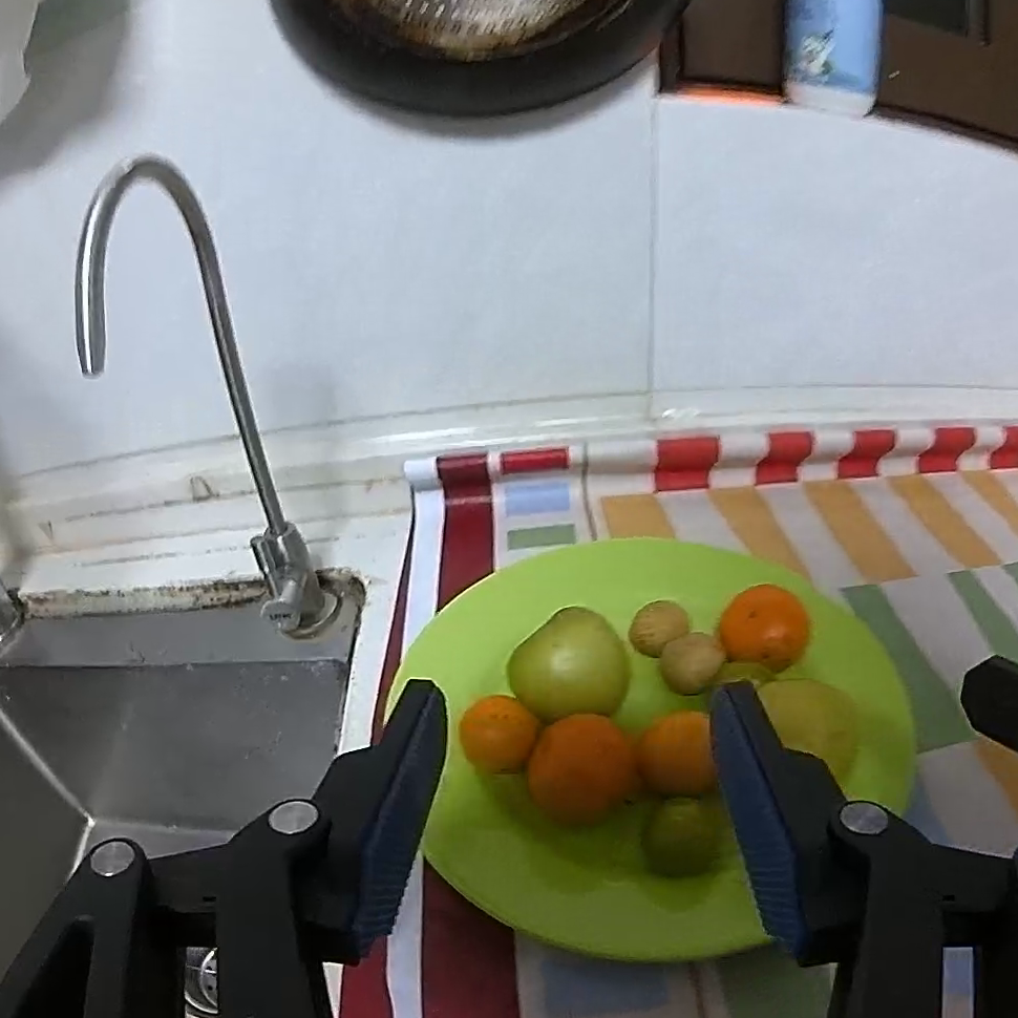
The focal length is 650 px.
Pushing the soap bottle at pixel 833,47 over toward the orange at pixel 582,768: right or left, camera view?
A: left
B: right
A
If I'm looking into the lens and want the soap bottle at pixel 833,47 moved next to the green pear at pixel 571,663, do I move it to my left or right?
A: right
B: left
A
Suppose the image is mirrored top-to-bottom; is the orange at pixel 582,768 then positioned lower in it than the thin curved tap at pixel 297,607?
A: yes
B: no
B
If the robot was trying to centre the thin curved tap, did its aim overshoot to the right?
A: yes
B: no
A
Scanning this photo from top to bottom, which of the orange at pixel 582,768 or the thin curved tap do you reach last?
A: the thin curved tap
B: the orange
B
From the camera's viewpoint, on which side of the orange at pixel 582,768 is the thin curved tap located: right or left?
A: left
B: right
A
